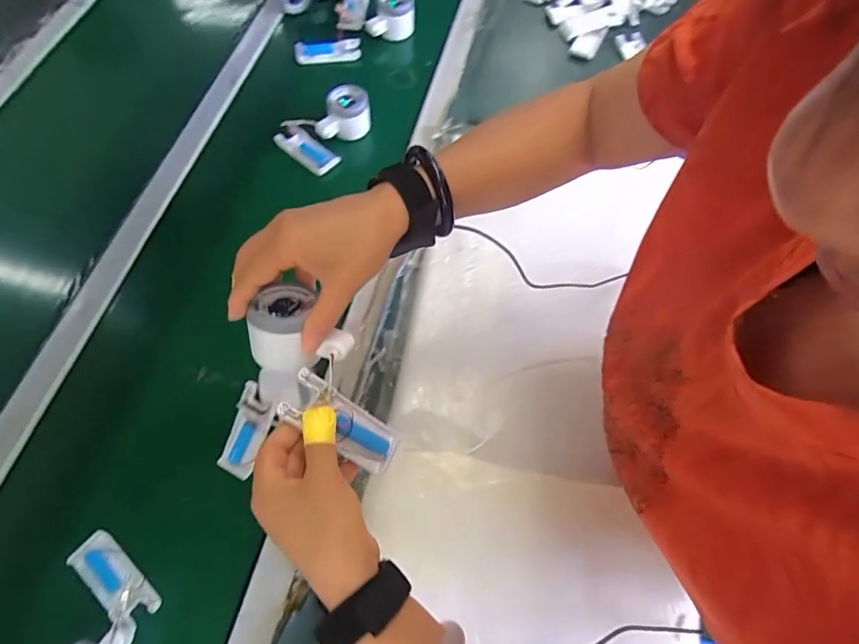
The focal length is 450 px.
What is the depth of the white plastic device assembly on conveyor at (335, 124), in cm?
68.0
